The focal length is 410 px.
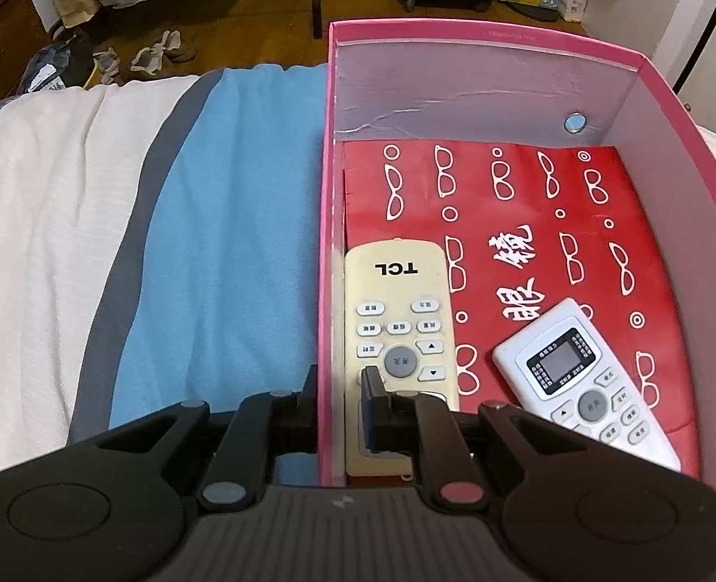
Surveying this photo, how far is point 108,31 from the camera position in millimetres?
1083

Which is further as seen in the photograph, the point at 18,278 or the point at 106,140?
the point at 106,140

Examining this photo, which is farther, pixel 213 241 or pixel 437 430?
pixel 213 241

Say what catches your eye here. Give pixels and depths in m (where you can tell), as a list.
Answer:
- screen (561, 362): 0.192 m
- cream TCL remote (397, 321): 0.206 m
- red glasses-print sheet (525, 201)
- pink box (324, 250)

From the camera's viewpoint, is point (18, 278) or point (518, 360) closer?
point (518, 360)

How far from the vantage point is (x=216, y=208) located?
0.863 ft

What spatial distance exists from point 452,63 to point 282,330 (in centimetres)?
18.8

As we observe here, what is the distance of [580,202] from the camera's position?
0.238 meters

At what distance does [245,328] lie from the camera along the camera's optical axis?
0.227m

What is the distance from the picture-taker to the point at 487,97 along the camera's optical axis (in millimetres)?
235

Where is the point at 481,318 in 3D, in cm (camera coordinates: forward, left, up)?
(22.1, -6.9, -1.6)

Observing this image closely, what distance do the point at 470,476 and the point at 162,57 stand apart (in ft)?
4.051

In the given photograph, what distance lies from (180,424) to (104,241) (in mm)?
236

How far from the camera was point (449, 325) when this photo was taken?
20.5 centimetres

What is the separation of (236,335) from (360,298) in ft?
0.244

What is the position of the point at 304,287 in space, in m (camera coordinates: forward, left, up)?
(0.238, 0.031, 0.002)

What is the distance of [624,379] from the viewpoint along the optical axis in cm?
18.0

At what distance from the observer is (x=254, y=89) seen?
0.319 meters
